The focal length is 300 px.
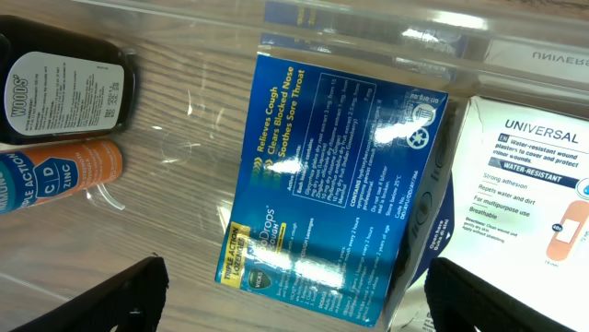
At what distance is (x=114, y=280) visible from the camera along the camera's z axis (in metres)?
0.075

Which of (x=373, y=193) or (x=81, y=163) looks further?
(x=81, y=163)

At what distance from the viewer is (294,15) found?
155 mm

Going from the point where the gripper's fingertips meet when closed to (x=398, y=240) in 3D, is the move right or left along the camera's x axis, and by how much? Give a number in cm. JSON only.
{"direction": "right", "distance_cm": 4.7}

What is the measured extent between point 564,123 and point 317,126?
0.090m

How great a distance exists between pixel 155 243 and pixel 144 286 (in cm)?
12.6

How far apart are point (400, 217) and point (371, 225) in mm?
13

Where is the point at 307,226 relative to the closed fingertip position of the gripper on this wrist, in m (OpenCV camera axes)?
(0.008, -0.007, 0.042)

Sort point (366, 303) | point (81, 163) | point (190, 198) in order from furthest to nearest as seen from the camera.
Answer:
point (190, 198) > point (81, 163) > point (366, 303)

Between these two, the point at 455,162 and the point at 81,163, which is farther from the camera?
the point at 81,163

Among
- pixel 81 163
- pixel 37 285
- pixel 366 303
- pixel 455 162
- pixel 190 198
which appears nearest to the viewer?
pixel 455 162

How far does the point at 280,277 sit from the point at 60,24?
197 millimetres

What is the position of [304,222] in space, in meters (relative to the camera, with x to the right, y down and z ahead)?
(0.006, 0.026, 0.137)

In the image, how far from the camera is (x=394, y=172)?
0.414ft

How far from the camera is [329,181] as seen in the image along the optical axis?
0.431 ft

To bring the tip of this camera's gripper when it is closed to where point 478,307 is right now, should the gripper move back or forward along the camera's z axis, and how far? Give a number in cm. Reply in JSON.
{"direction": "back", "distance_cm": 2.7}

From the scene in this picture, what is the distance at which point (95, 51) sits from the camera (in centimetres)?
14.5

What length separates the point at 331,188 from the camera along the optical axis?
0.432 feet

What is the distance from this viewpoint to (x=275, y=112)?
13.1 cm

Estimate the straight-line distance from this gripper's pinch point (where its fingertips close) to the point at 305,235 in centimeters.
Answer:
4.3

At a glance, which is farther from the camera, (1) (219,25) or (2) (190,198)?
(2) (190,198)

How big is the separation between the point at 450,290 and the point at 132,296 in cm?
8.5

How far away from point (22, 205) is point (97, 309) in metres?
0.108

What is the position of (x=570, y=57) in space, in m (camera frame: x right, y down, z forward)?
(0.128, -0.049, 0.136)

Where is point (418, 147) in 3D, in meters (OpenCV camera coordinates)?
(0.052, -0.007, 0.123)

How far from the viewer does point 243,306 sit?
195mm

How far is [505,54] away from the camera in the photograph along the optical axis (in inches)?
5.55
